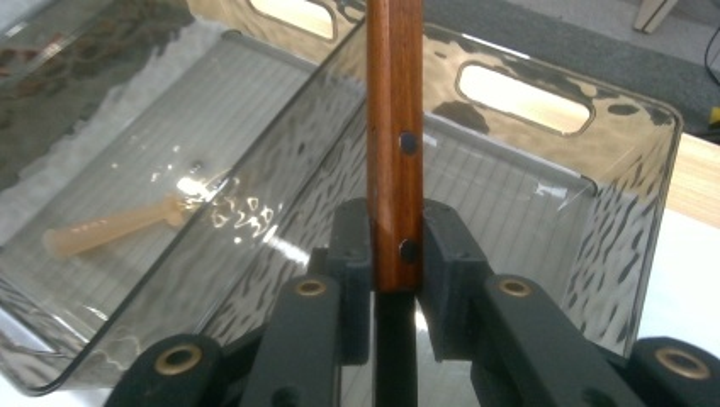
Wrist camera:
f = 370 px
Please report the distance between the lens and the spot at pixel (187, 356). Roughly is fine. About 6 centimetres.
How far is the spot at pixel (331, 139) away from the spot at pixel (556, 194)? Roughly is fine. About 16 centimetres.
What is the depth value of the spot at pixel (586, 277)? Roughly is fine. About 21 centimetres.
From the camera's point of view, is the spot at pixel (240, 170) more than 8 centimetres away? Yes.
